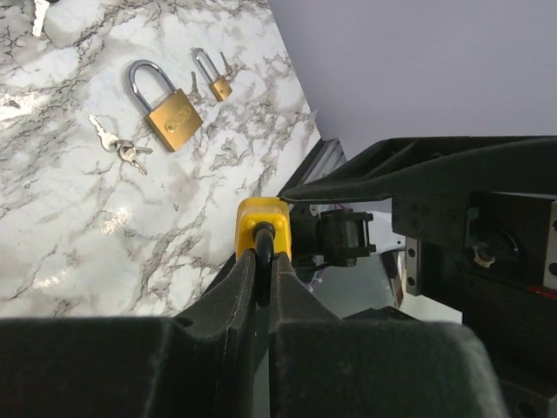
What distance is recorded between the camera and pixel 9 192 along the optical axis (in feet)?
0.91

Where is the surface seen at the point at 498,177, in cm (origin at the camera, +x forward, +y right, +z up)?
(13.9, 8.9, 1.5)

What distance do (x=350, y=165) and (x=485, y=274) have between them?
0.09 metres

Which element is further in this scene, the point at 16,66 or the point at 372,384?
the point at 16,66

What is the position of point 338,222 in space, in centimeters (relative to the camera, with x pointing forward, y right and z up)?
(50.9, 8.7, -1.4)

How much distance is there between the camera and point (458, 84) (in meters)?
0.62

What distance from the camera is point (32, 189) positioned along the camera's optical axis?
0.29 meters

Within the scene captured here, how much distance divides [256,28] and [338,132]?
29.6 centimetres

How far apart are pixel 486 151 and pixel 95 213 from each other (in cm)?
33.1

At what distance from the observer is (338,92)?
2.365 feet

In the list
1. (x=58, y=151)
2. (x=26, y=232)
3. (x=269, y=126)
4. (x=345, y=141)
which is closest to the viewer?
(x=26, y=232)

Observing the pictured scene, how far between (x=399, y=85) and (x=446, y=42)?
0.351 feet

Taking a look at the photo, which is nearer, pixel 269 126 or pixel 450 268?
pixel 450 268

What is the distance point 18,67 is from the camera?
291 millimetres

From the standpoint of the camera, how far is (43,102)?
0.30 metres

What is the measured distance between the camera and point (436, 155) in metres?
0.18

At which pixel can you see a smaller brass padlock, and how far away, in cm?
[219, 87], 48.3 cm

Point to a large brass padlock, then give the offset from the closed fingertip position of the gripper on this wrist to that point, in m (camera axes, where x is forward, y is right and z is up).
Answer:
(175, 122), offset (0.255, -0.119, 0.127)

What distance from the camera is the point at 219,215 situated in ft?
1.55
